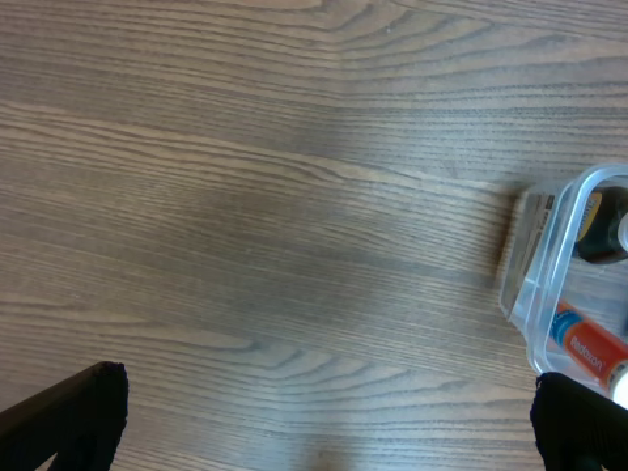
Which sits closer to the camera, the container at (x=539, y=267) or the spot at pixel (x=489, y=111), in this frame? -> the container at (x=539, y=267)
does the spot at pixel (x=521, y=274) exceed 20 centimeters in distance from the camera
Write 1 for yes and 0 for no. -> 1
Report the point-to-point distance between the spot at pixel (x=521, y=274) and the container at (x=539, y=267). A rough figure will do. -> 3 centimeters
Find the depth of the spot at pixel (x=556, y=24). A rough figure will do. -> 31 centimeters
How far away from the viewer does the spot at pixel (x=412, y=410) sit? A rough figure will do. -> 36 centimeters
The spot at pixel (x=505, y=200) closer than 20 centimeters to the lens? Write 1 for yes and 0 for no. -> 0
How much distance separates the camera from the spot at pixel (x=437, y=266)? A rough figure will do. -> 34 centimeters
